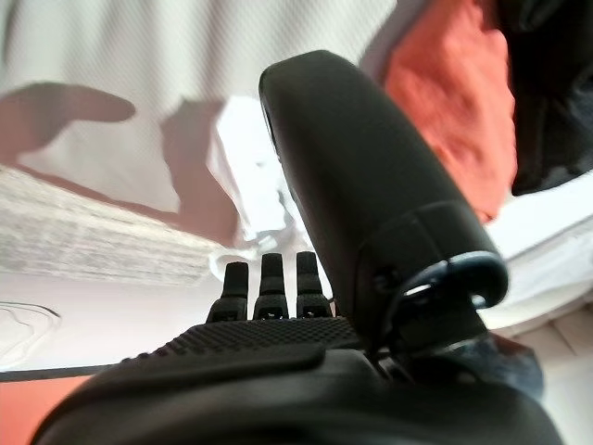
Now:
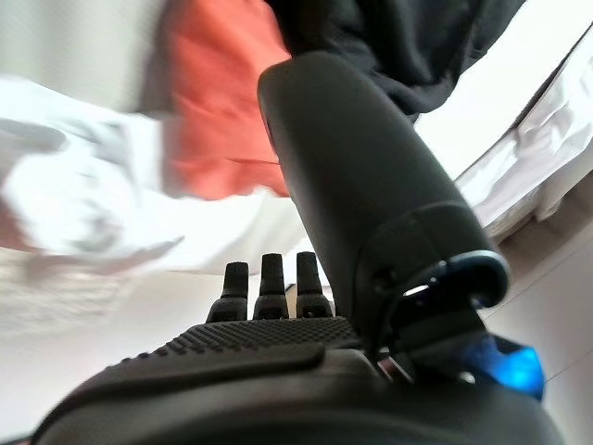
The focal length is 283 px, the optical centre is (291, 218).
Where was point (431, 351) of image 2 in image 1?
on the gripper
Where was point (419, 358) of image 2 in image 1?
on the gripper
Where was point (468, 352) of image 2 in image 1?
on the gripper
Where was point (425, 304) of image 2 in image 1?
on the gripper
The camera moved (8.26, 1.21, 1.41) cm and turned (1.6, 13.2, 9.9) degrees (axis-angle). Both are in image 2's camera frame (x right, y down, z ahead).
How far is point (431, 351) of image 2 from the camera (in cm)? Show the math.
Match in image 1: it moves with the camera, so can't triangulate
Estimated depth ≈ 5.2 cm
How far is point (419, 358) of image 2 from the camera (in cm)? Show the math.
Match in image 1: it moves with the camera, so can't triangulate
Estimated depth ≈ 5.2 cm
